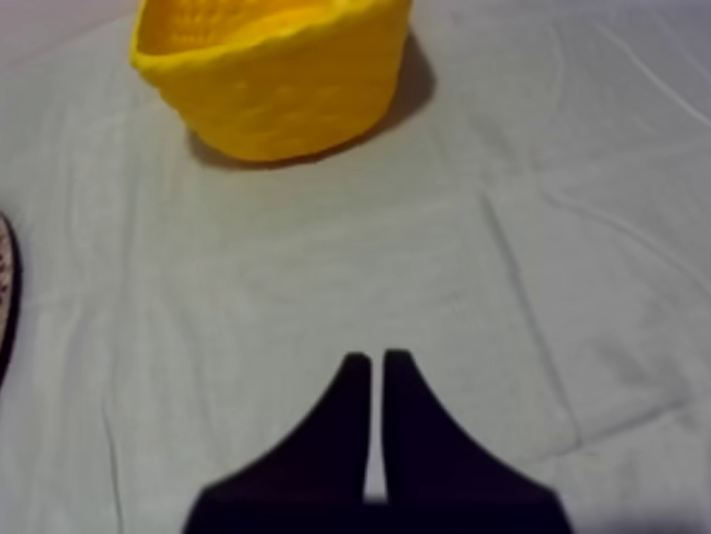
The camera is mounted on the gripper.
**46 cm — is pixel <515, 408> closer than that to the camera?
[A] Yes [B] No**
A

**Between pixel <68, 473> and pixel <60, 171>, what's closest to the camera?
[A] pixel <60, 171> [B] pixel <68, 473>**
B

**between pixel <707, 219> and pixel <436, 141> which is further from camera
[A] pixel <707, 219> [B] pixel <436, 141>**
B

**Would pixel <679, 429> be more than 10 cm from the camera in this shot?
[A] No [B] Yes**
B

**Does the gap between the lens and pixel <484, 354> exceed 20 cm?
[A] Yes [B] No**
A

